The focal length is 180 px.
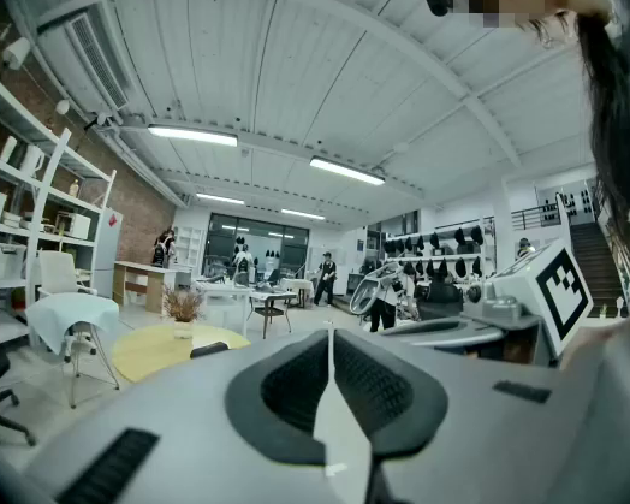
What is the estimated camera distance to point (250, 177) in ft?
12.148

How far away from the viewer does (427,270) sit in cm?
253.8

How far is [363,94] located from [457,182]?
2.493 m

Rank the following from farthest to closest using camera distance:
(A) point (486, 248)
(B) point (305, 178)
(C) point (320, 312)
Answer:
(C) point (320, 312), (B) point (305, 178), (A) point (486, 248)

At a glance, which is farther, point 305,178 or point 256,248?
point 256,248

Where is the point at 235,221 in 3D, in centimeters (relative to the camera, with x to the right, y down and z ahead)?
(-224.4, -82.2, 483.1)

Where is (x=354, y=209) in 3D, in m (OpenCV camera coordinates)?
(1.086, -1.178, 4.873)

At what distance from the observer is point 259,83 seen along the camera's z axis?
1.414 meters

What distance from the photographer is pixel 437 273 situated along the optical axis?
235.4cm

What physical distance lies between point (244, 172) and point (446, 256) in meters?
4.042

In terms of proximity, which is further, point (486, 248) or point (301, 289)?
point (301, 289)

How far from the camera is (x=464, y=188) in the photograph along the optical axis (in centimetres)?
260.3

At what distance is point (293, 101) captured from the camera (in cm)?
165.7

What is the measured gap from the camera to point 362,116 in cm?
173.7

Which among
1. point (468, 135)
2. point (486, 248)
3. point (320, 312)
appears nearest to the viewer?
point (468, 135)

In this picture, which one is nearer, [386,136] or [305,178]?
[386,136]

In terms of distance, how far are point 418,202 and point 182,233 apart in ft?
21.050

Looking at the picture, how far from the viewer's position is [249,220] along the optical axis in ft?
16.125

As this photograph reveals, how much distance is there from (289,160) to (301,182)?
0.810 metres

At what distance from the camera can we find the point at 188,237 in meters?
4.705

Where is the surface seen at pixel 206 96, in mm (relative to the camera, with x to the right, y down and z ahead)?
(-1333, -1806, 1552)

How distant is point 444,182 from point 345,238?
317.5 centimetres

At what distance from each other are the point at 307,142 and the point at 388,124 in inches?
46.44
